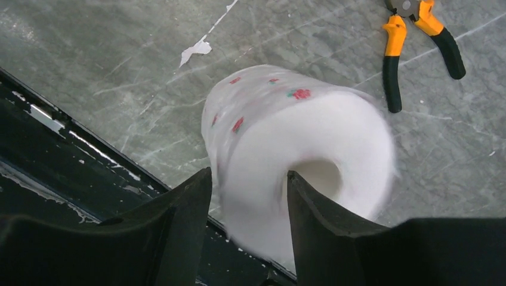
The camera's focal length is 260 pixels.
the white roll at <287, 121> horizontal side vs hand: Right.
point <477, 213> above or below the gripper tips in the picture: Below.
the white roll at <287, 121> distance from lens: 5.1 inches.
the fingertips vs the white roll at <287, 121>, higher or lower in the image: Lower.
